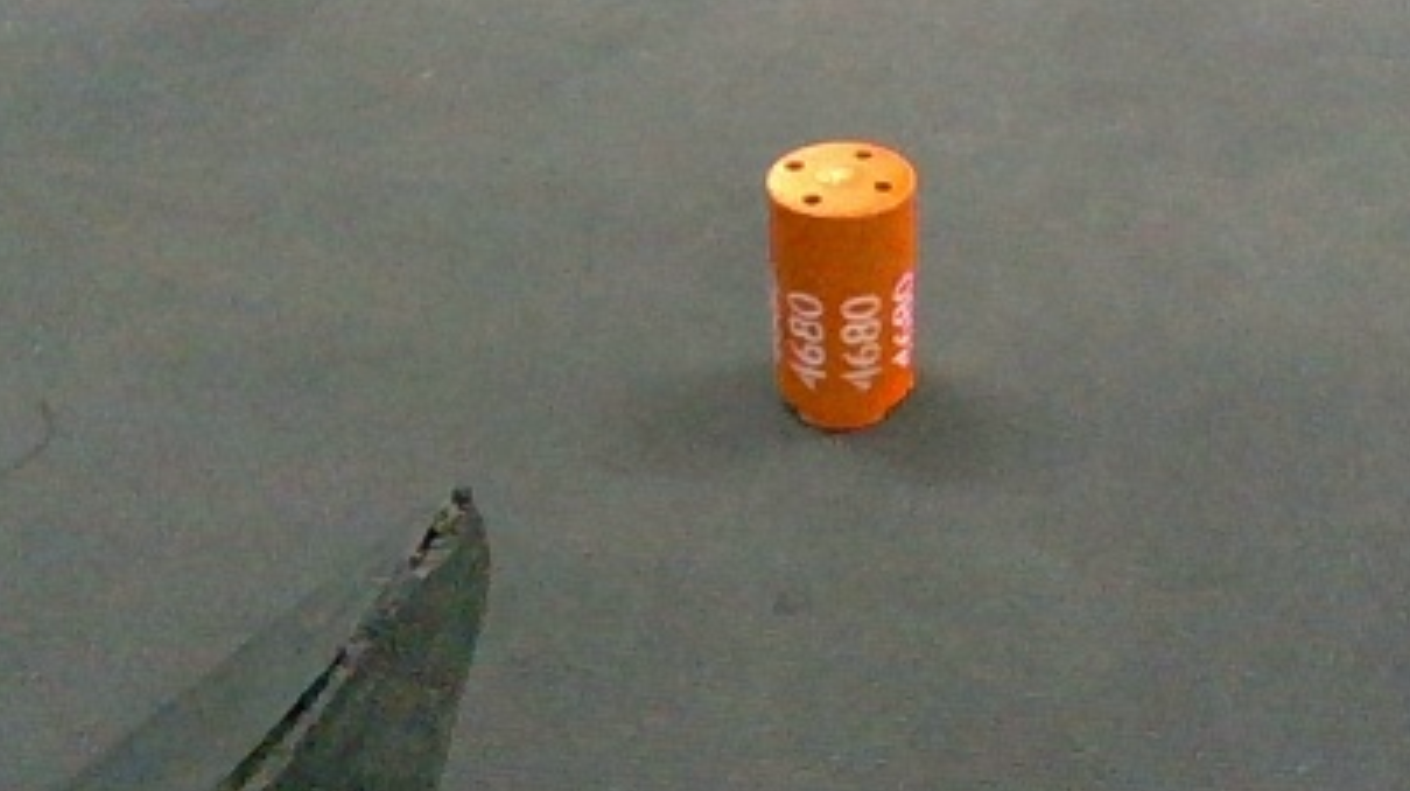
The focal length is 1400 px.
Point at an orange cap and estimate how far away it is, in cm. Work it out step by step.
Pixel: (841, 197)
Edges: (841, 141), (841, 428)
Apparent size = 428 - 141 = 287 px
Physical size ~ 8.8 cm
Depth = focal length * physical size / apparent size = 1400 * 8.8 / 287 = 42.9 cm
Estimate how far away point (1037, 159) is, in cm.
58.7
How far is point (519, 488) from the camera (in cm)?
40.4
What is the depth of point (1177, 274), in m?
0.509
